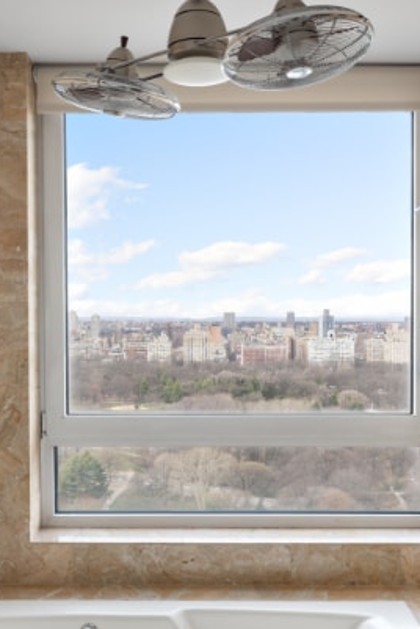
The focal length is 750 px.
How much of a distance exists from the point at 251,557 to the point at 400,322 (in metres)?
1.03

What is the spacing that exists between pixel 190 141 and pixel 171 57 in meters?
1.07

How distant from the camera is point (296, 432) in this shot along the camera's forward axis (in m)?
2.81

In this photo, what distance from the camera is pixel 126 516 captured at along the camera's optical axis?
2.82 m

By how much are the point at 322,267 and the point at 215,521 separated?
104cm

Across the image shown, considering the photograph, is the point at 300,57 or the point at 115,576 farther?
the point at 115,576

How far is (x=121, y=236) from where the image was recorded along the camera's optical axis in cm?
288

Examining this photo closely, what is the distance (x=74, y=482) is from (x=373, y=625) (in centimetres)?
120

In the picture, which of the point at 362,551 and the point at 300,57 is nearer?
the point at 300,57

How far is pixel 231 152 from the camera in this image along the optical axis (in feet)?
9.39

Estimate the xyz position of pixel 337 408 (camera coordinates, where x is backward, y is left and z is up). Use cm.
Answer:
(-285, -48, -36)

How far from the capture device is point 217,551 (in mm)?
2630

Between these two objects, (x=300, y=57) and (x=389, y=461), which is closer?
(x=300, y=57)

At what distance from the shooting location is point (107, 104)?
1868mm

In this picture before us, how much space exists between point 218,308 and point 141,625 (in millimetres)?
1151

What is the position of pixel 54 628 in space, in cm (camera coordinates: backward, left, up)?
(-239, 50, -101)

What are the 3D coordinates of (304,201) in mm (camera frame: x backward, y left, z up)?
(-2859, -358, 425)

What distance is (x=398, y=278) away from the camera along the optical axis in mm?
2866

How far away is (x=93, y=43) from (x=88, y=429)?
4.50 ft

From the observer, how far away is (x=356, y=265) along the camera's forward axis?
286 centimetres

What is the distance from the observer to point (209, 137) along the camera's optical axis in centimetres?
286
